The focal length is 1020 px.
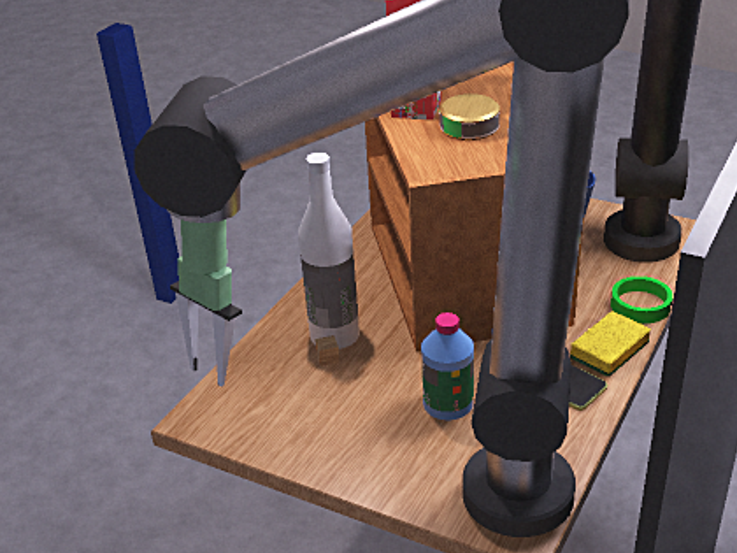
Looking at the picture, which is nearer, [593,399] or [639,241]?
[593,399]

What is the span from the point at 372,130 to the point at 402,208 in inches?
7.04

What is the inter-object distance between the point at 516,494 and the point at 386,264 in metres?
0.570

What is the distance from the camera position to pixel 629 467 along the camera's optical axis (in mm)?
2401

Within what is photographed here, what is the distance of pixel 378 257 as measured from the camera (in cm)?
171.9

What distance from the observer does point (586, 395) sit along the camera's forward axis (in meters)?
1.394

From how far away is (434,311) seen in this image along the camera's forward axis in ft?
4.826

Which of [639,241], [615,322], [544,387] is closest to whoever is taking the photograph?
[544,387]

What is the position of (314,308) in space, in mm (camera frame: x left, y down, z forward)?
(78, 46, 1487)

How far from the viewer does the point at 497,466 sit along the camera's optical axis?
119.2 centimetres

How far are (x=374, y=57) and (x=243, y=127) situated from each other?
158mm

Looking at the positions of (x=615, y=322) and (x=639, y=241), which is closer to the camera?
(x=615, y=322)

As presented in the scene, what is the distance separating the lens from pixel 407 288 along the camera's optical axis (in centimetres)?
161.7

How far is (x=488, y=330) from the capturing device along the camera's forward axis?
1.510 meters

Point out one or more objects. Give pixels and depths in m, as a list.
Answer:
- bottle [327, 260]: 1.431 m
- sponge [609, 343]: 1.455 m
- can [469, 116]: 1.430 m

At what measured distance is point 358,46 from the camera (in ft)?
3.109

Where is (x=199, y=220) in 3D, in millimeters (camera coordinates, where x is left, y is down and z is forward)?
(179, -59, 1085)

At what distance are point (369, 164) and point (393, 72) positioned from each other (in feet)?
2.515
